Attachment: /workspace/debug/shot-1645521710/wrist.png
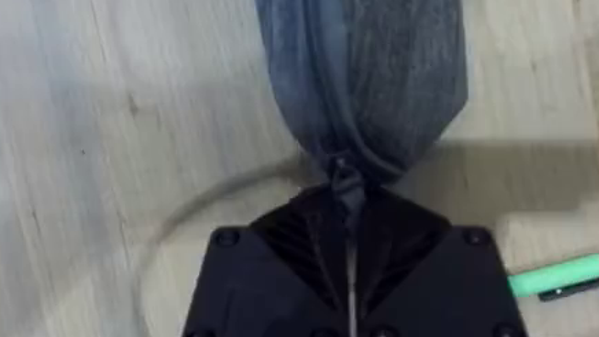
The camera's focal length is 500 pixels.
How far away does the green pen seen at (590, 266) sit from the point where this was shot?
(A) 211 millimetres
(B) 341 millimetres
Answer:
(A)
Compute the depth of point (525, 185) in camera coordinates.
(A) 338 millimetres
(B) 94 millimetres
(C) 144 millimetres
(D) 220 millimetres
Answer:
(D)
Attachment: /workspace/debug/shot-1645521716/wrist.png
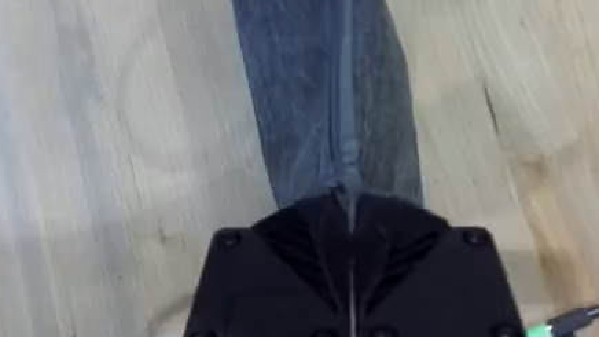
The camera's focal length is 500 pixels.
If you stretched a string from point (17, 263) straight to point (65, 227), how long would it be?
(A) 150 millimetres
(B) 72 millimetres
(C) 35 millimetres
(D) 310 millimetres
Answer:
(C)
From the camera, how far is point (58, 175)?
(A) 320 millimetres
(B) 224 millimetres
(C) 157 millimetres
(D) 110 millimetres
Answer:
(A)
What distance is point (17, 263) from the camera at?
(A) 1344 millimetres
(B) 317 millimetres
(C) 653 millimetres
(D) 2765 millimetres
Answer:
(B)
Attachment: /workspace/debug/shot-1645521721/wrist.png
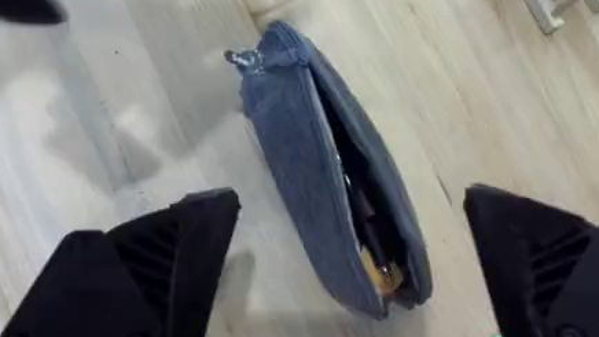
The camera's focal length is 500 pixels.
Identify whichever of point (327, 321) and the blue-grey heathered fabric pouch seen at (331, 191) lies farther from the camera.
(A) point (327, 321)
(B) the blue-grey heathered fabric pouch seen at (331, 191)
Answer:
(A)
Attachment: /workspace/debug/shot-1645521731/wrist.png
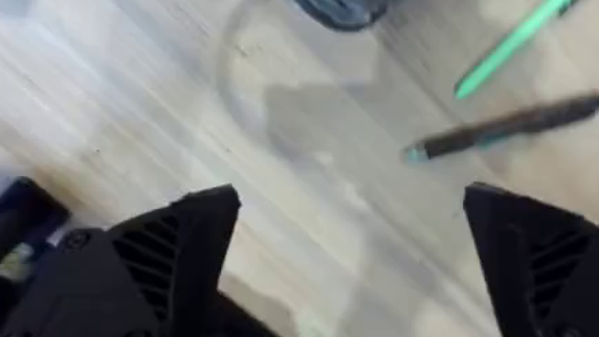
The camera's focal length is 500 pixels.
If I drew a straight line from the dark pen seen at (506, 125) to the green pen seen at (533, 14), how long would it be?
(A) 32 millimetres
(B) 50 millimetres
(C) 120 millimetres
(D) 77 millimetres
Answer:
(D)
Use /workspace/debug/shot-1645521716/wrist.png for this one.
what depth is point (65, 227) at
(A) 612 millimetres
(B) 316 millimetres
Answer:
(B)
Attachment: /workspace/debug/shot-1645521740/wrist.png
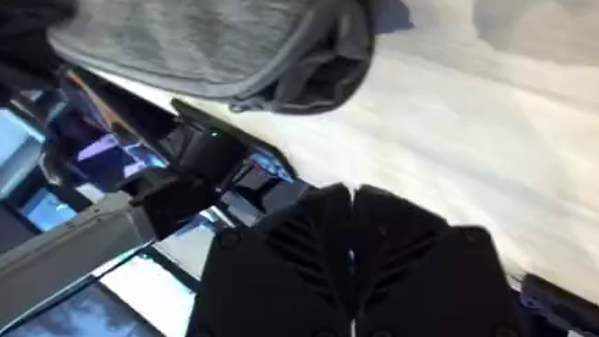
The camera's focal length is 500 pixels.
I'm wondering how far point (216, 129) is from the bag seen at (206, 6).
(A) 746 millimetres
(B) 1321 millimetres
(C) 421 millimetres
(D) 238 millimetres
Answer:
(C)
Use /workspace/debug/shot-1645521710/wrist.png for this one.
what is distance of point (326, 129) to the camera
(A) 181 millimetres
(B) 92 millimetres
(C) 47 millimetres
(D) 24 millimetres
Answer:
(A)
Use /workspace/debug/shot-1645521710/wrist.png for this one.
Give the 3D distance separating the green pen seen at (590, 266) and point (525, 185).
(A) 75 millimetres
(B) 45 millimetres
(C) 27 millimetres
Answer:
(B)
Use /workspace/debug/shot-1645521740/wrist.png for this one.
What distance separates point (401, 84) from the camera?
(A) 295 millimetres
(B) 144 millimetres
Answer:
(A)
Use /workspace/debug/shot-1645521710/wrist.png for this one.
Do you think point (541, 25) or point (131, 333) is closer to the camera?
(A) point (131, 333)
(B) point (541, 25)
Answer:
(B)
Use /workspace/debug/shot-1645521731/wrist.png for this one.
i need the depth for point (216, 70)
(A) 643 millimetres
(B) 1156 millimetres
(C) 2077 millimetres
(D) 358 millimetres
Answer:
(D)
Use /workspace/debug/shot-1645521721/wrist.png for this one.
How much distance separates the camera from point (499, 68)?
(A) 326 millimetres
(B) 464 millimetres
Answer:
(B)
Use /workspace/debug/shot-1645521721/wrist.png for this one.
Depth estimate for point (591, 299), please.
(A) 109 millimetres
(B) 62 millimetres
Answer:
(A)
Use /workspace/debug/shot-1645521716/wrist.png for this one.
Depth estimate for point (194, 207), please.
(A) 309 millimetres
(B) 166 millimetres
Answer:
(A)
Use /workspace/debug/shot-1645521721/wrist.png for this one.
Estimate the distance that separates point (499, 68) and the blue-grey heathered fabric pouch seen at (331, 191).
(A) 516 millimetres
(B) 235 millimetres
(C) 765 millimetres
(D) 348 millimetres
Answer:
(B)
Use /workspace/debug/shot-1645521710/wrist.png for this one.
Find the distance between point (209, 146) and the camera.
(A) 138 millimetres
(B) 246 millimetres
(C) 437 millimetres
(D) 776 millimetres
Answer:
(B)
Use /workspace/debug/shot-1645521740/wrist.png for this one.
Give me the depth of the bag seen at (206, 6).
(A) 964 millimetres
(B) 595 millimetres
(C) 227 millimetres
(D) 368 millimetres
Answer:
(C)
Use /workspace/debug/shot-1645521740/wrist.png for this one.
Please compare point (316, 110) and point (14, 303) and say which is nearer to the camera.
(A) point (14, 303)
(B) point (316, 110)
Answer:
(B)
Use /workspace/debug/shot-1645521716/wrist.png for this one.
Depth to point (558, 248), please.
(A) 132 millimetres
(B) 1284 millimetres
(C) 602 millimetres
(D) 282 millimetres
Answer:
(D)
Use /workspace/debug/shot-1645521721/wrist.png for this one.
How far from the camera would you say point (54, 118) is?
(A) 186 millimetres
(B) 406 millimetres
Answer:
(B)
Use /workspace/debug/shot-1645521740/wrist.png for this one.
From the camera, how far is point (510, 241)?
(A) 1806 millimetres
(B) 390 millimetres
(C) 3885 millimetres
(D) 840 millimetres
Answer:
(B)
